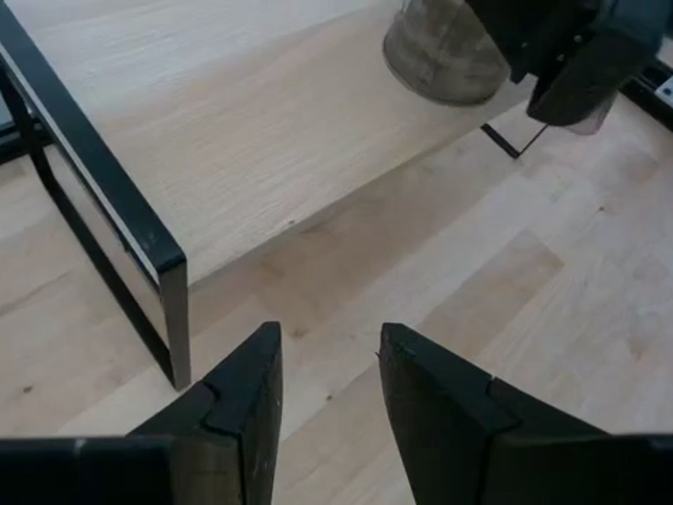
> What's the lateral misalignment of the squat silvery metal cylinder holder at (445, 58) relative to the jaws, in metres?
0.076 m to the right
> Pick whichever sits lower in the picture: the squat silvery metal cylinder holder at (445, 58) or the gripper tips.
the gripper tips
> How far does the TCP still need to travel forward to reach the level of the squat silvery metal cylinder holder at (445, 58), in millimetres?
171 mm
